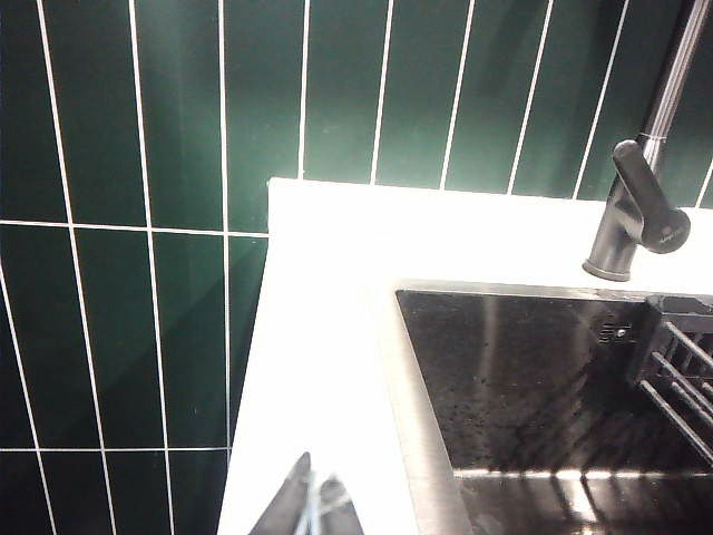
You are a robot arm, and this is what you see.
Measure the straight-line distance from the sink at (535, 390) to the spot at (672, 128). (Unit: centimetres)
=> 32.4 centimeters
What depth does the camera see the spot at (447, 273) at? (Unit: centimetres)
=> 48.8 centimeters
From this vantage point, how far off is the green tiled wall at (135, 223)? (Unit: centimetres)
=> 53.5 centimeters
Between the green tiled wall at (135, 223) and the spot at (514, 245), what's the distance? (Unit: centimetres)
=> 41.2 centimeters
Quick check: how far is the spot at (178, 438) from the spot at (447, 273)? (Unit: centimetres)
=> 42.1 centimeters
